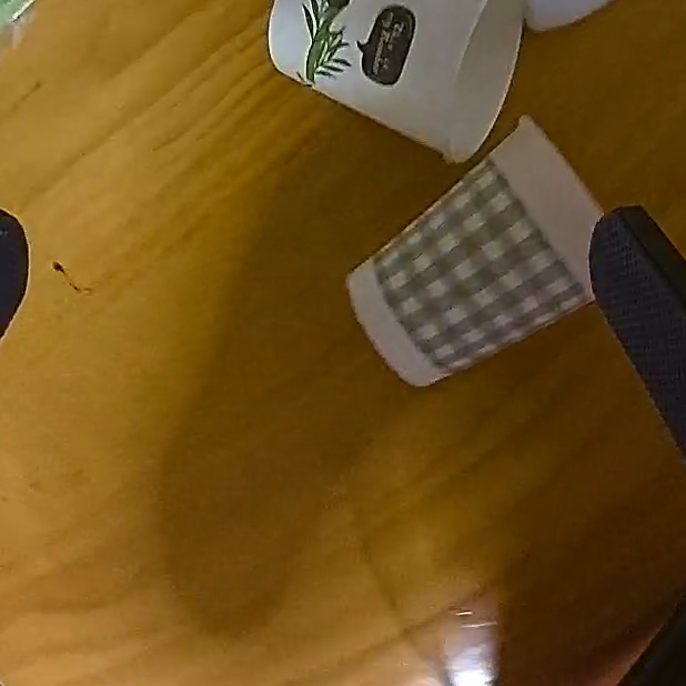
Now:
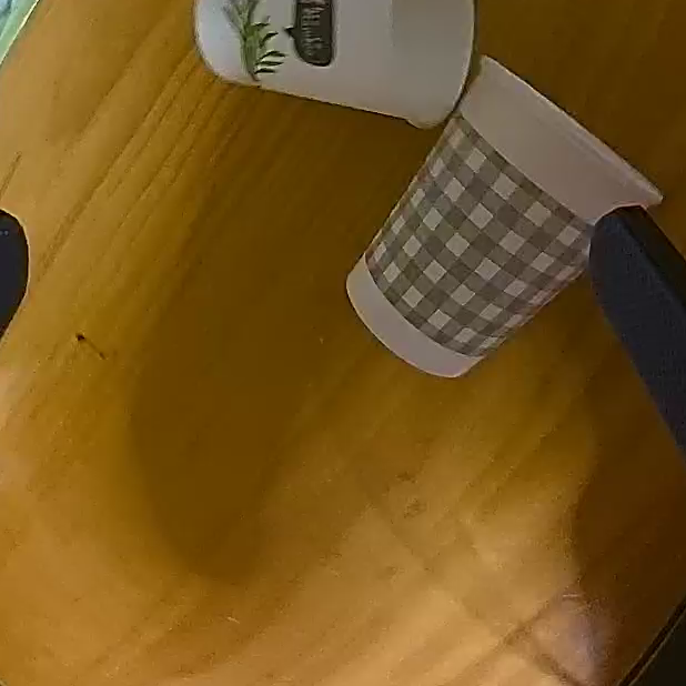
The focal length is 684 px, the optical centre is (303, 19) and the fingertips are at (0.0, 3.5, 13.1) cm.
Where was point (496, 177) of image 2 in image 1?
[514, 221]
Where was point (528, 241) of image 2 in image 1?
[524, 283]
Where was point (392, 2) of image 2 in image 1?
[465, 50]
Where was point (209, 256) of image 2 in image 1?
[211, 223]
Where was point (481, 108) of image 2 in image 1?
[510, 159]
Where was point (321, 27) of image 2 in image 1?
[393, 51]
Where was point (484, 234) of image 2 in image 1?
[490, 267]
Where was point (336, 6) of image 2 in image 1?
[413, 38]
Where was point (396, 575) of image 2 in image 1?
[307, 554]
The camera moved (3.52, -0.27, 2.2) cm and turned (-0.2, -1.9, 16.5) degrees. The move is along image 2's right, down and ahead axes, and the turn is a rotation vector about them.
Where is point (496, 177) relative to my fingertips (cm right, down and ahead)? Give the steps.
Same point in image 1: (514, 221)
Lens distortion: too large to triangulate
Estimated depth ≈ 17.6 cm
Right of the camera ≈ 5.2 cm
Down from the camera ≈ 4.2 cm
From the fingertips = (right, down, depth) - fingertips = (5.2, 4.2, 17.6) - (0.0, 3.5, 13.1) = (5.2, 0.7, 4.5) cm
Between the fingers? no
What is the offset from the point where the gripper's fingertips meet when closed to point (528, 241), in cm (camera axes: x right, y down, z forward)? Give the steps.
Same point in image 1: (524, 283)
Lens distortion: too large to triangulate
Estimated depth ≈ 17.1 cm
Right of the camera ≈ 6.1 cm
Down from the camera ≈ 6.0 cm
From the fingertips = (right, down, depth) - fingertips = (6.1, 6.0, 17.1) - (0.0, 3.5, 13.1) = (6.1, 2.5, 4.0) cm
Between the fingers? no
